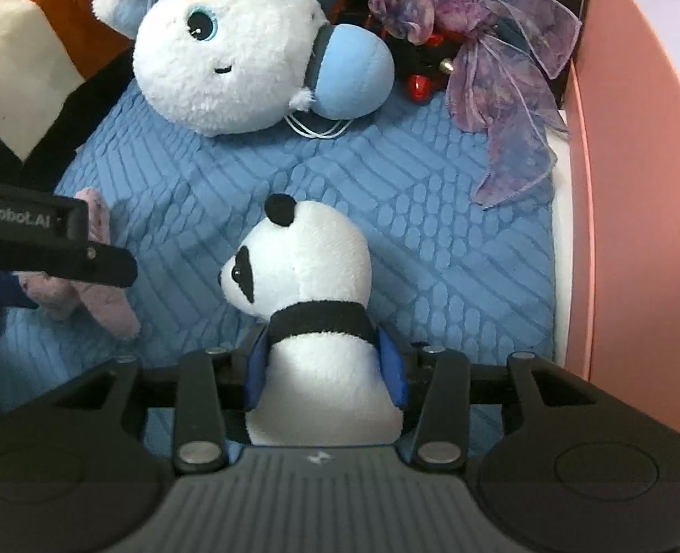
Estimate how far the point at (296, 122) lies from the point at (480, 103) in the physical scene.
It's about 12.4 cm.

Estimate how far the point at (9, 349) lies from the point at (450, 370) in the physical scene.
It's about 29.3 cm.

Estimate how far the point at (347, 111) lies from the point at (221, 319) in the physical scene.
It's about 14.5 cm.

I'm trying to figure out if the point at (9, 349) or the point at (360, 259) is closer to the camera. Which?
That would be the point at (360, 259).

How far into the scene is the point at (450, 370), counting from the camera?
Estimated at 9.1 cm.

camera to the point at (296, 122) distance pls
The point at (296, 122) sits about 25.6 cm away.

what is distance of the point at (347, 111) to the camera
Roughly 23.8 cm from the viewpoint.

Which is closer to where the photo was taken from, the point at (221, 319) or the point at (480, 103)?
The closer one is the point at (221, 319).

